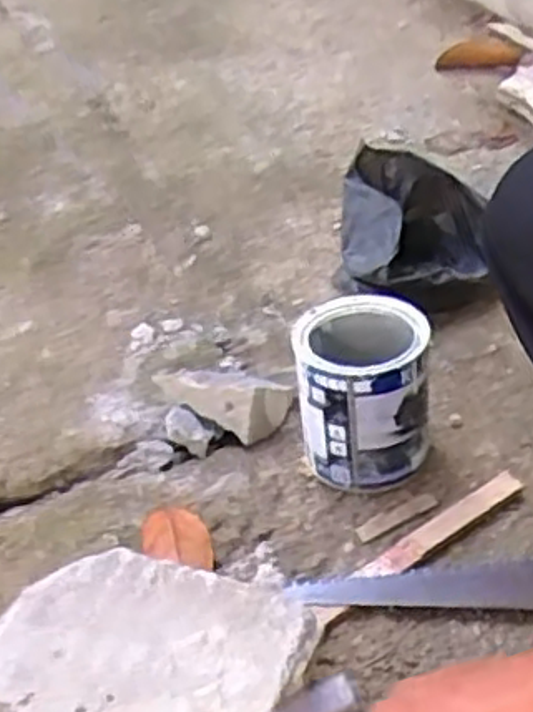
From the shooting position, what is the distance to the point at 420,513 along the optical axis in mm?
768

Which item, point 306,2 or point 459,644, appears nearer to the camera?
point 459,644

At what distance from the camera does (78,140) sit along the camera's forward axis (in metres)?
1.340

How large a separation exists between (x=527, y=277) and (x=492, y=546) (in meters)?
0.309

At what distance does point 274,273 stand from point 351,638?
1.607 ft

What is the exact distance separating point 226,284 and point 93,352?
6.73 inches

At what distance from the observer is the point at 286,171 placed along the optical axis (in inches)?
48.84

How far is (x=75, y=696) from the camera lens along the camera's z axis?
1.916 feet

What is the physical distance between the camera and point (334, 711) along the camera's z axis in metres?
0.339

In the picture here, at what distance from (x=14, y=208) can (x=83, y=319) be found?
255 mm

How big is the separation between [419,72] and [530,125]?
22.7cm

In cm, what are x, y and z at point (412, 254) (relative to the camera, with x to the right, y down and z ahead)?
(16.8, -11.5, 107.1)

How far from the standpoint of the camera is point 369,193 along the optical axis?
99.4 cm

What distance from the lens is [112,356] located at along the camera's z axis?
3.189ft

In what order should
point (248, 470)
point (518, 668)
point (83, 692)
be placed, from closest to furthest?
point (518, 668) < point (83, 692) < point (248, 470)

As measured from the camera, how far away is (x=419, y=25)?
162.1 cm

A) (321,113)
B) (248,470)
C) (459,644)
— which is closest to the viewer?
(459,644)

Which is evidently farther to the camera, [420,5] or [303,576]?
[420,5]

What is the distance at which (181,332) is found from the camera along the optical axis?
99.6 centimetres

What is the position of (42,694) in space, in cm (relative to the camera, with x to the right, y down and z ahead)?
(-13.5, 20.7, 58.7)

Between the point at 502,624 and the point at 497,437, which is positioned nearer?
the point at 502,624

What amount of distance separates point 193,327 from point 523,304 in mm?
539

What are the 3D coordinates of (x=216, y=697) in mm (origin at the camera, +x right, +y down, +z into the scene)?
(-29, 209, 575)
